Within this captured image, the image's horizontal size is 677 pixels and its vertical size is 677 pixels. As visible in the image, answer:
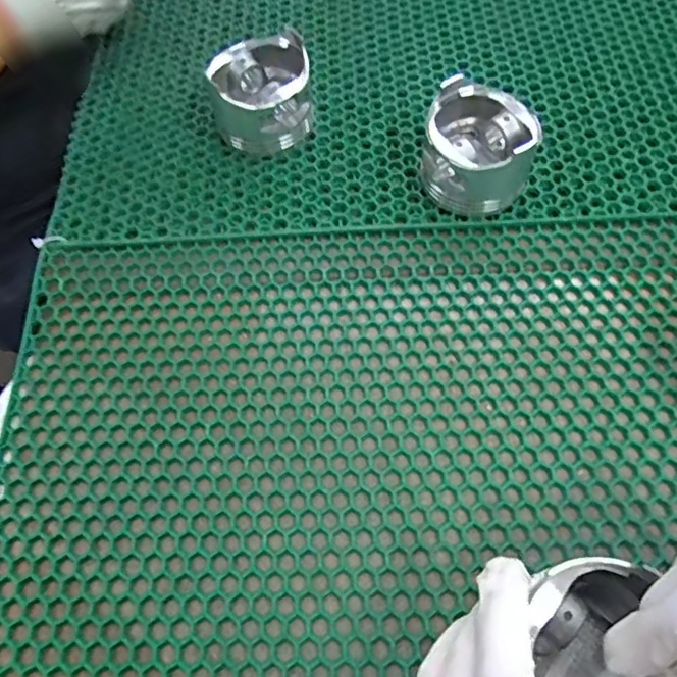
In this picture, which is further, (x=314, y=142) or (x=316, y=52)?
(x=316, y=52)

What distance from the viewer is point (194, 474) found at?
0.32 metres

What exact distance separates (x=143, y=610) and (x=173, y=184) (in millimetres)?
281

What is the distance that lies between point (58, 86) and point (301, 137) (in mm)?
331

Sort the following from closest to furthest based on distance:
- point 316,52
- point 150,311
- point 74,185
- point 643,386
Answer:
1. point 643,386
2. point 150,311
3. point 74,185
4. point 316,52

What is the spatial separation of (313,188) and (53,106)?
37.2cm

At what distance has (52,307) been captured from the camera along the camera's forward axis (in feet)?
1.24

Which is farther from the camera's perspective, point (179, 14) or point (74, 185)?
point (179, 14)

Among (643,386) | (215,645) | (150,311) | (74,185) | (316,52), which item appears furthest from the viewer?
(316,52)

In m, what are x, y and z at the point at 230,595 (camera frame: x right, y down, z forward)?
(-0.055, 0.132, 0.296)

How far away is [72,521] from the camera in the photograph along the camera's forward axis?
316mm

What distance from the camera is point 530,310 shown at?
1.201ft

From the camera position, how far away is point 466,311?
368mm

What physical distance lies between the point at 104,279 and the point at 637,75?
1.410 ft

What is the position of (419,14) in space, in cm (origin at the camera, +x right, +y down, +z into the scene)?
(7.0, -27.9, 49.5)

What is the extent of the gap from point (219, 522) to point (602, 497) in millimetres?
208

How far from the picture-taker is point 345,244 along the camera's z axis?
39.0 centimetres

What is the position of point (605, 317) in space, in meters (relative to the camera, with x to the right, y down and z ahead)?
(0.168, -0.013, 0.362)

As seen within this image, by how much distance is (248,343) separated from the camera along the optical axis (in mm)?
362

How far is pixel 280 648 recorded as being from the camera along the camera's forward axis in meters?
0.28

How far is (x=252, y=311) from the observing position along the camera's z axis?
372mm

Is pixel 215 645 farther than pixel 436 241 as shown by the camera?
No

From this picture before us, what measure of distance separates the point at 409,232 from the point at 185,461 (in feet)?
0.68
